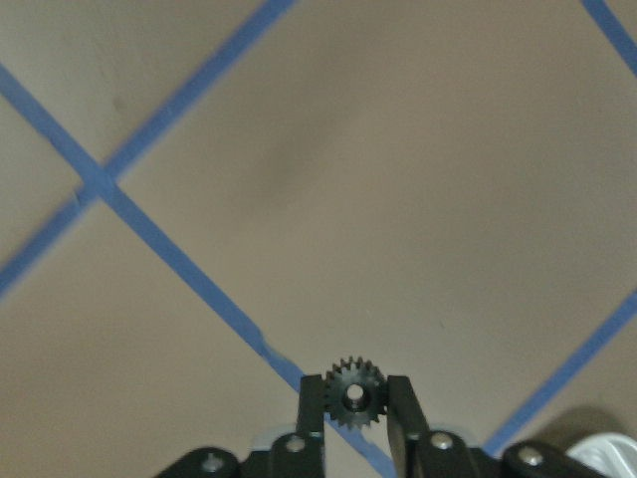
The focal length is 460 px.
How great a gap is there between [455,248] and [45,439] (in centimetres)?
23.3

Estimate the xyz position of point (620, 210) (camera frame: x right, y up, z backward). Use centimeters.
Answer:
(16.0, 1.5, -24.6)

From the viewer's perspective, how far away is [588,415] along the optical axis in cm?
25.7

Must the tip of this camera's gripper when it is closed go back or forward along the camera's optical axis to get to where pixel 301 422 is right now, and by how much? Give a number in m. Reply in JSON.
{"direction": "back", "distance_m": 0.036}

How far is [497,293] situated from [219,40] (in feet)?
0.623

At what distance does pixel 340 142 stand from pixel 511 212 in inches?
3.79

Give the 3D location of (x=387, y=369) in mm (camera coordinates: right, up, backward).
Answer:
(36, -69, -246)

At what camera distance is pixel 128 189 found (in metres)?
0.226

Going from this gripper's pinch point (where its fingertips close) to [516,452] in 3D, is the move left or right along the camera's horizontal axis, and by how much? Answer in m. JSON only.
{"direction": "right", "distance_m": 0.033}

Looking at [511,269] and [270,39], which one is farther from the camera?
[511,269]

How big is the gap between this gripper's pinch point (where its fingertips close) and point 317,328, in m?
0.082

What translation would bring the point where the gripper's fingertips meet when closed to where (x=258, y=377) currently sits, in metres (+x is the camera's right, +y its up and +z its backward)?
(-0.044, -0.015, -0.081)

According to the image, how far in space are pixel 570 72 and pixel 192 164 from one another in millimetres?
197

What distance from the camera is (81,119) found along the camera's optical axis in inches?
8.67

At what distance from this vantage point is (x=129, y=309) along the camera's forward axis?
0.760 ft

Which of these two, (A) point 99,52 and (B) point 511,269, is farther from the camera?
(B) point 511,269

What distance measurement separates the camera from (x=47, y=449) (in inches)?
9.29

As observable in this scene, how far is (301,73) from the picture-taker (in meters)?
0.226

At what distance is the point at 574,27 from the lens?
0.767ft

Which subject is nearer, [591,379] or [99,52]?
[99,52]

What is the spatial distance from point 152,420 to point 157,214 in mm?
107

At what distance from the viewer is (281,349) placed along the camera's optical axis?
240 mm

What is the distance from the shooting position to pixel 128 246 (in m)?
0.228

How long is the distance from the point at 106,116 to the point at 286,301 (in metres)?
0.125

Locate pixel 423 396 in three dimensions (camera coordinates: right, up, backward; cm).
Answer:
(5.5, -8.5, -24.9)
